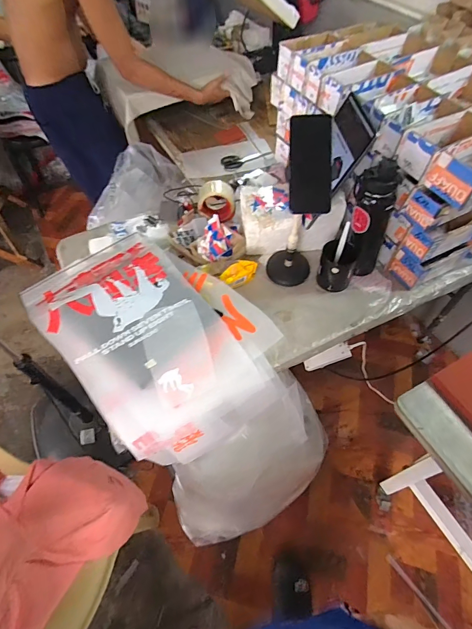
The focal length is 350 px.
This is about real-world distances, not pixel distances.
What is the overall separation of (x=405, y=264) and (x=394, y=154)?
0.834 feet

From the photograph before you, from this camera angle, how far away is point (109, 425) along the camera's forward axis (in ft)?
2.204

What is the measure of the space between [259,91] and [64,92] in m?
0.742

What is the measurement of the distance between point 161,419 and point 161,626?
0.896m

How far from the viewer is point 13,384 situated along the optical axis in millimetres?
1589

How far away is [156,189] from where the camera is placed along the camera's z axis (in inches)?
52.07

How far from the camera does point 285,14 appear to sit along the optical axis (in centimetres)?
132.8

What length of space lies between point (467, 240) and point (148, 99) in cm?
111.6

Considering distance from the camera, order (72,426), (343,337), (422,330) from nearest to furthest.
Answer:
(343,337), (72,426), (422,330)

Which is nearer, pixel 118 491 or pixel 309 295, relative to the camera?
pixel 309 295

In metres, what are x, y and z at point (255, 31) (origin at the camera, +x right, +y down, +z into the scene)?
(0.097, -1.429, 1.778)

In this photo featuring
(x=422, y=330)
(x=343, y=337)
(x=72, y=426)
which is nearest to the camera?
(x=343, y=337)

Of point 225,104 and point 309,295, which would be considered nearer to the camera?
point 309,295

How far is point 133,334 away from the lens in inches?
27.77

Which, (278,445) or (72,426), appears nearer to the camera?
(278,445)

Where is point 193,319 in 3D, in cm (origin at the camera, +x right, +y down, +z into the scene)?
(-8.7, 1.0, 72.2)

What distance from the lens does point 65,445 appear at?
1372mm

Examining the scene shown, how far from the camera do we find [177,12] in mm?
1964

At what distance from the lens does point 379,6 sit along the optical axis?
1273 millimetres

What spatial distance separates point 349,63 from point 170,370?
86.4cm

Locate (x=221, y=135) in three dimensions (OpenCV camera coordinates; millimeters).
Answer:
(-57, -680, 1341)

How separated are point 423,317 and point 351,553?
110.8 centimetres

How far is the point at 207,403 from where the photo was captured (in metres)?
0.703
